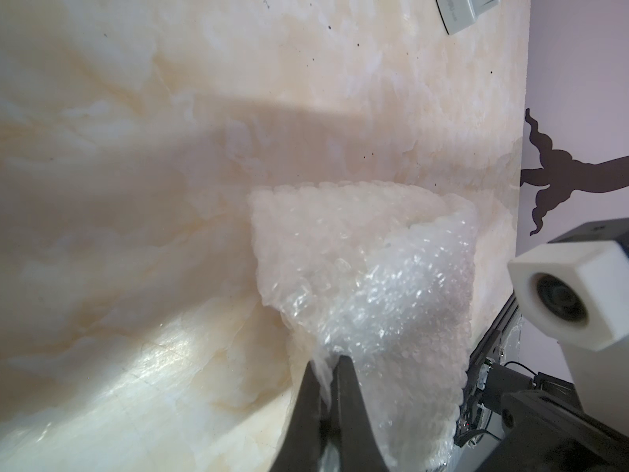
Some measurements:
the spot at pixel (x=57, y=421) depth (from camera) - 9.3 centimeters
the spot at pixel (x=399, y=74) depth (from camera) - 20.3 centimeters
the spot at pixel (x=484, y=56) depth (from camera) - 32.1 centimeters
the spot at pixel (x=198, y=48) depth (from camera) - 10.7 centimeters
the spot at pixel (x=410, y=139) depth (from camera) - 22.2 centimeters
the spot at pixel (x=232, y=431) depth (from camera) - 13.8 centimeters
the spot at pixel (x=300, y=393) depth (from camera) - 7.6 centimeters
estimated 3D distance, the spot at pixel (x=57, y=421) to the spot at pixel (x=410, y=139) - 25.3 centimeters
